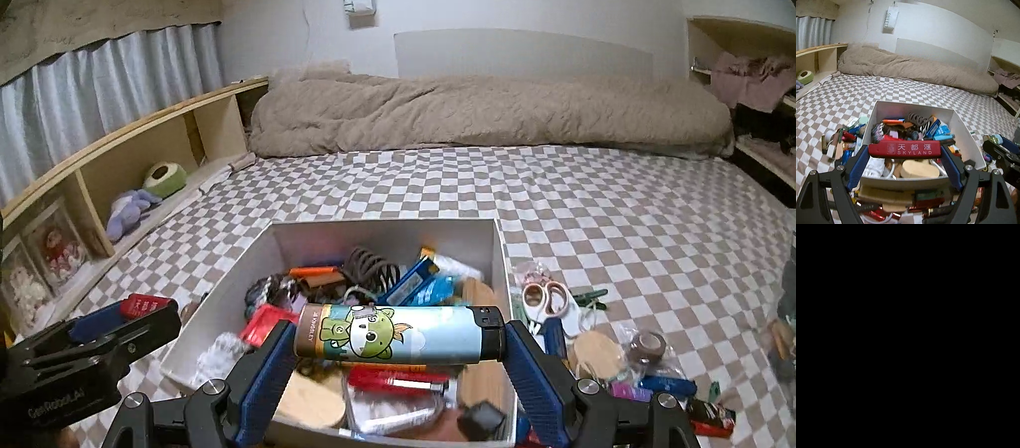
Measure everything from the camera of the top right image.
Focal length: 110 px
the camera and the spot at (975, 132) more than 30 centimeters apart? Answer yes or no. yes
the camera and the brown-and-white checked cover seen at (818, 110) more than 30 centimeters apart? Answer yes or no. yes
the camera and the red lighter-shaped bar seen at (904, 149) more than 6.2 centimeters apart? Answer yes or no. yes
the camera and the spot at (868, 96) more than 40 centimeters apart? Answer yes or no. yes
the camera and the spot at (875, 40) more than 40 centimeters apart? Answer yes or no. yes
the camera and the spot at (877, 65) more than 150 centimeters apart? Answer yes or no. no
